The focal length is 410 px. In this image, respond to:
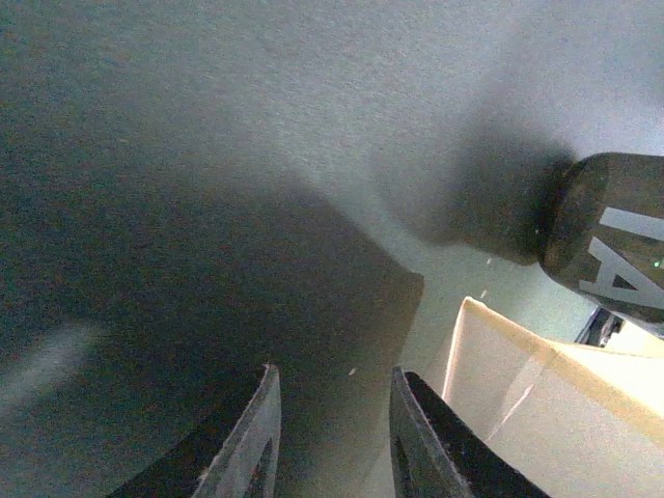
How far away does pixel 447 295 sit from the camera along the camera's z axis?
6.17 inches

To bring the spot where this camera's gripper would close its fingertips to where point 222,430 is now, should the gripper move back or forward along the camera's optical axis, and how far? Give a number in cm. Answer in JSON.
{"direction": "back", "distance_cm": 3.1}

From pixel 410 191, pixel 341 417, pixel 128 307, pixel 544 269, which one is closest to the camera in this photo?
pixel 128 307

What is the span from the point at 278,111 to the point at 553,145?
0.459 feet

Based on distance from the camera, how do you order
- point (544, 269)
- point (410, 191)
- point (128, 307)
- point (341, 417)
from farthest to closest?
1. point (544, 269)
2. point (341, 417)
3. point (410, 191)
4. point (128, 307)

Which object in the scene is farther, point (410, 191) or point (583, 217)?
point (583, 217)

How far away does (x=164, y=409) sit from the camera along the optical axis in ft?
0.281

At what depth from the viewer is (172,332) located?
0.262 ft

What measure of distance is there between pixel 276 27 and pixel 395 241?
6.7 cm

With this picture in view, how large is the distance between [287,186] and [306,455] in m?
0.094

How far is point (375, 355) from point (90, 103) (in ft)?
0.359

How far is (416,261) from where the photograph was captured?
0.131 metres

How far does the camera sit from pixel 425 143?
11.0cm

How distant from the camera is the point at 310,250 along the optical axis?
9.7 cm

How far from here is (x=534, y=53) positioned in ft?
0.426

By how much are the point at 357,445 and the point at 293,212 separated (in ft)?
0.357

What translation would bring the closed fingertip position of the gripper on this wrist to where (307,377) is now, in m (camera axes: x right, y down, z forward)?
(-0.008, 0.003, 0.020)

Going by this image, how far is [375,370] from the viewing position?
0.142 m

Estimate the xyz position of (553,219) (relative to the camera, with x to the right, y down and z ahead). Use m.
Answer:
(0.098, -0.014, 0.180)

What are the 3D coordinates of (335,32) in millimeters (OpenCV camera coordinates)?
(0, -42, 78)

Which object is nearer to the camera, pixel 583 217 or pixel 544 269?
pixel 583 217

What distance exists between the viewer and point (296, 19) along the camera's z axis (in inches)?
2.81

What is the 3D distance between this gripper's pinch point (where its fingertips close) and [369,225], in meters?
0.043

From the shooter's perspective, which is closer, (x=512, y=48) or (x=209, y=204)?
(x=209, y=204)

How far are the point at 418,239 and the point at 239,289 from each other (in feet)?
0.205

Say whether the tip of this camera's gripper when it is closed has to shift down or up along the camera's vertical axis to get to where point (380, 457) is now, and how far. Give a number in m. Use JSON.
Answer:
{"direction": "down", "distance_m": 0.056}

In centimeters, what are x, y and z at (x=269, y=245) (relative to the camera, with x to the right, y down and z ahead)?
(-1.4, -0.1, 8.8)
